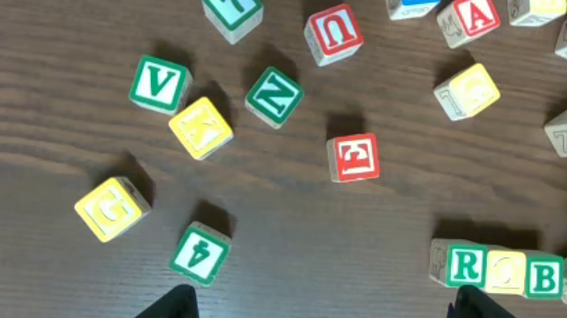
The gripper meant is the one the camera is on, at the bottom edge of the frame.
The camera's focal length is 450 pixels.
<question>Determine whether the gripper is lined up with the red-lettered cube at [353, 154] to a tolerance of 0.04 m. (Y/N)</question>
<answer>N</answer>
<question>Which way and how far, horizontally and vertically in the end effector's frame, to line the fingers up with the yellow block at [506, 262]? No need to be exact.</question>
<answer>right by 0.13 m, down by 0.14 m</answer>
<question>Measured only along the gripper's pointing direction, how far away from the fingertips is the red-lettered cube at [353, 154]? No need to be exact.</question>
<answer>approx. 0.20 m</answer>
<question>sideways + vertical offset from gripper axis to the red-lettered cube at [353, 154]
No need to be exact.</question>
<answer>right by 0.02 m, down by 0.06 m</answer>
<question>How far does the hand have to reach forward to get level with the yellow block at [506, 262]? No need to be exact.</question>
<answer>approx. 0.18 m</answer>
